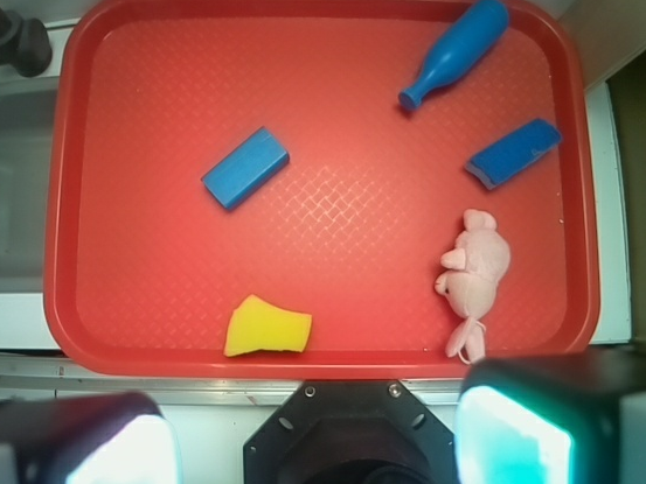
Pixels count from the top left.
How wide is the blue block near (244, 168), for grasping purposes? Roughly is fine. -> Roughly 0.03 m.
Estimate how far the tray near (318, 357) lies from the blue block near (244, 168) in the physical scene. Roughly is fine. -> Roughly 0.15 m.
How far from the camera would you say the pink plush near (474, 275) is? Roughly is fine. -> Roughly 0.26 m.
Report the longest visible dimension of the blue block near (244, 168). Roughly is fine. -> Roughly 0.06 m.
